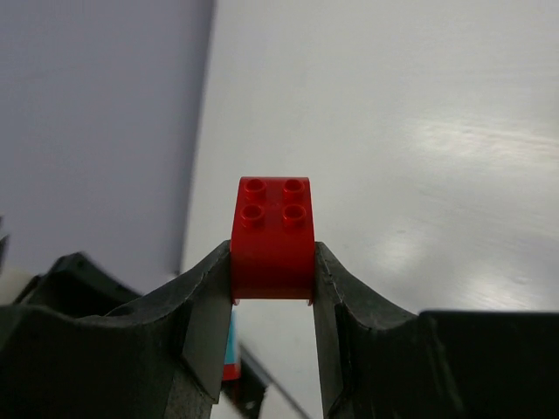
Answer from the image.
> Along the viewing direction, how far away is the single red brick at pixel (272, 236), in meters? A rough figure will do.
0.13 m
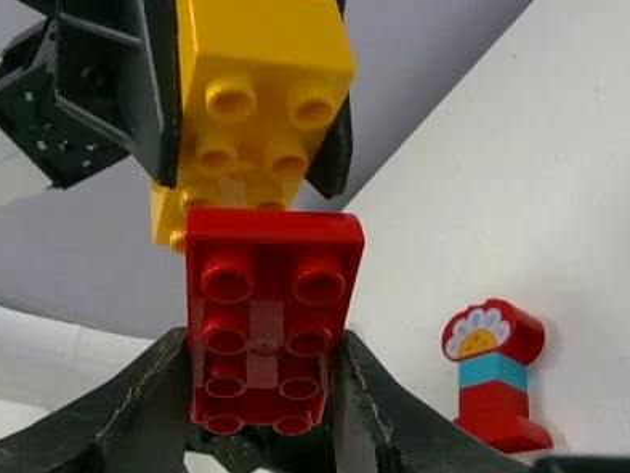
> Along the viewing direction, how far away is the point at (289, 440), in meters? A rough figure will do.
0.51 m
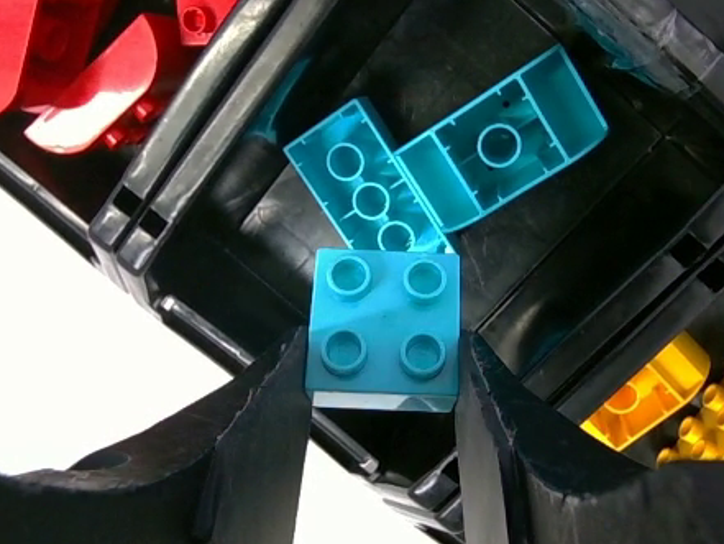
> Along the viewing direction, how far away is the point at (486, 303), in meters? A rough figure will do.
0.25 m
